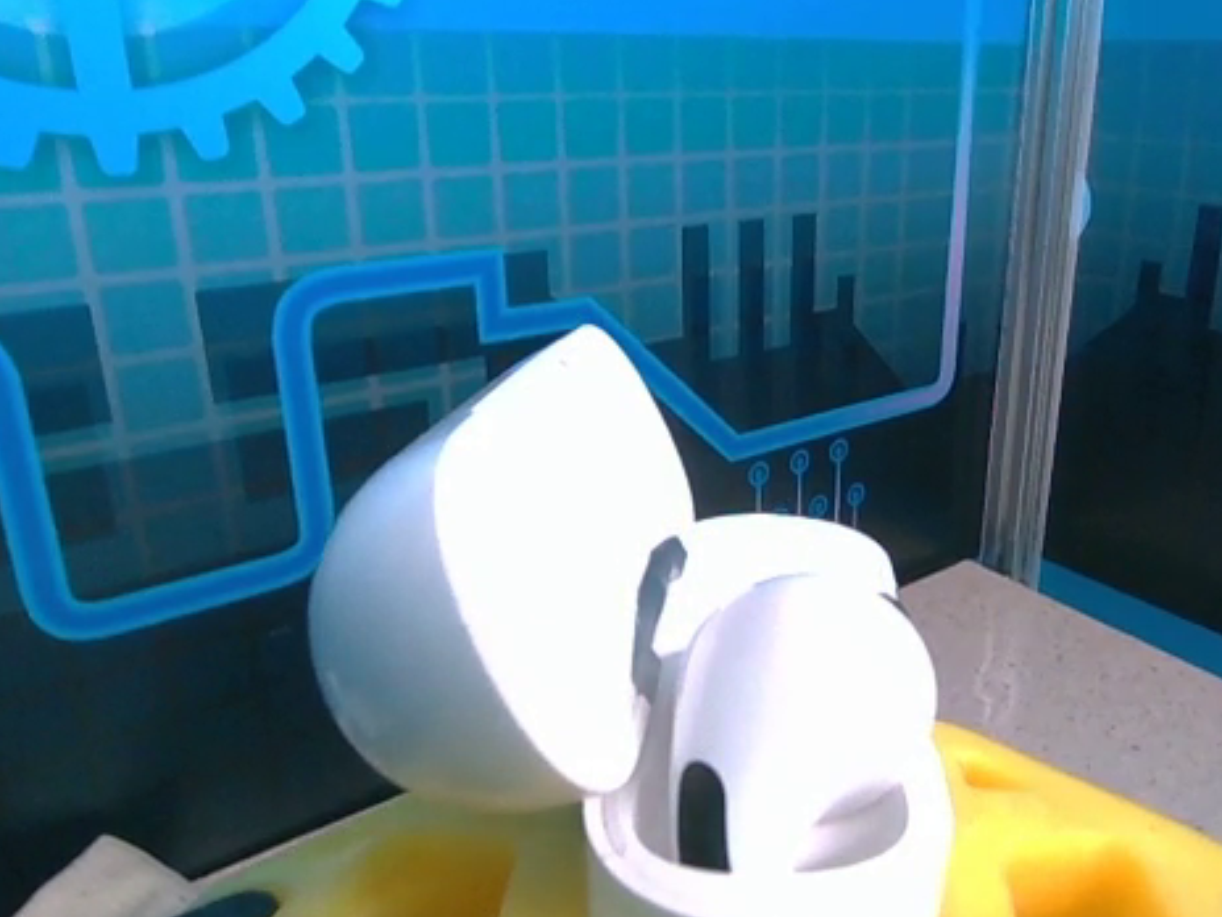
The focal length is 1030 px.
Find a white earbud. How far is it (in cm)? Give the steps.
Position in the image: (786, 691)
Edges: (672, 724), (930, 724)
Size in the image = 930 − 672 = 258 px
Actual size ≈ 1.5 cm
Depth = focal length × actual size ÷ size in the image = 1030 × 1.5 ÷ 258 = 6.0 cm
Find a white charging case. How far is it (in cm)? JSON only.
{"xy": [759, 902], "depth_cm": 5.2}
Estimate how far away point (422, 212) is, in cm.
50.5
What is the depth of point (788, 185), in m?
0.645
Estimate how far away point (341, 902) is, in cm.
6.4
